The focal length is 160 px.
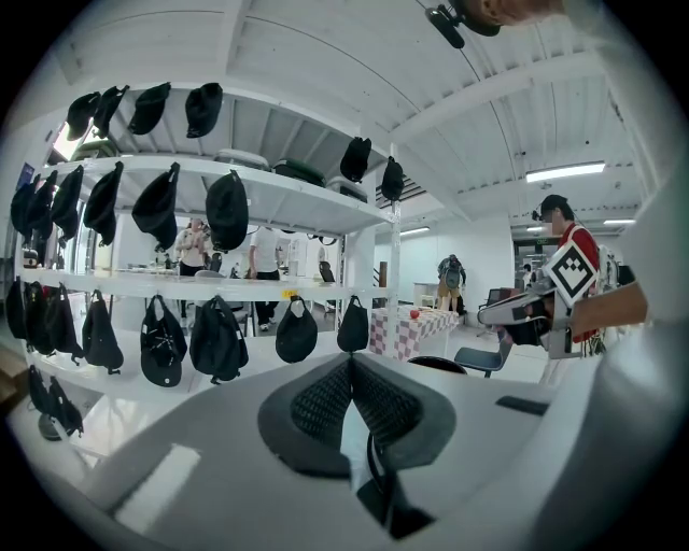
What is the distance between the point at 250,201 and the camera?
70.6 centimetres

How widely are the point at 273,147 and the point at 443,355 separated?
2.365 m

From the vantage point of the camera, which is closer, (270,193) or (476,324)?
(270,193)

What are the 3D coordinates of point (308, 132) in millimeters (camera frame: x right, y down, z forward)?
(-215, -779, 722)

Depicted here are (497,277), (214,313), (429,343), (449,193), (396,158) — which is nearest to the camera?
(214,313)

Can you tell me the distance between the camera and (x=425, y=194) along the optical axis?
344.7cm

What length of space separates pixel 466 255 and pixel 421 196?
74.02 inches

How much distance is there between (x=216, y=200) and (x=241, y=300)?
321 mm

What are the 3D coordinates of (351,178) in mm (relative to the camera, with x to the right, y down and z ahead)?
(21, -477, 745)

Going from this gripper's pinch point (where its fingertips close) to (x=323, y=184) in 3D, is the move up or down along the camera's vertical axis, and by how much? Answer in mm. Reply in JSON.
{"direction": "up", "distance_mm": 554}

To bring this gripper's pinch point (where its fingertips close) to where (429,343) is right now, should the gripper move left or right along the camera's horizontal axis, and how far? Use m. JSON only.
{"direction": "right", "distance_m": 0.765}

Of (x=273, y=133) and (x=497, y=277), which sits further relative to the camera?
(x=497, y=277)

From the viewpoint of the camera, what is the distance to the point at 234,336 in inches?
16.34

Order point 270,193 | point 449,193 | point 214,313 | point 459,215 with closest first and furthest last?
point 214,313
point 270,193
point 449,193
point 459,215

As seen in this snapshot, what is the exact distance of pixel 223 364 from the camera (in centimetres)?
37.0

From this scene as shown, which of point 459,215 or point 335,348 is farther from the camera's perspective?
point 459,215

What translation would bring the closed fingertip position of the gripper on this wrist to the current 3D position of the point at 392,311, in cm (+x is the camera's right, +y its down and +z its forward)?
(24.8, 16.6, 78.3)

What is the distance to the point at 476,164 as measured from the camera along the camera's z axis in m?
1.846

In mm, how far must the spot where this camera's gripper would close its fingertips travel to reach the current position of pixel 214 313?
505

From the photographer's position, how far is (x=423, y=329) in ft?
3.877

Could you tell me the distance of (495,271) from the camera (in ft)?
9.984

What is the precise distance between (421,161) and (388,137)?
77.9cm

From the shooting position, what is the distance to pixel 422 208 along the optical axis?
3518mm

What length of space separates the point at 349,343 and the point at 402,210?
13.477 ft

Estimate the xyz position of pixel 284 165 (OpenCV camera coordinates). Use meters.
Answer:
(-0.313, -0.542, 0.697)

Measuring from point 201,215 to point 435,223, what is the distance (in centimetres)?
498.9

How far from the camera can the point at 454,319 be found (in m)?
1.568
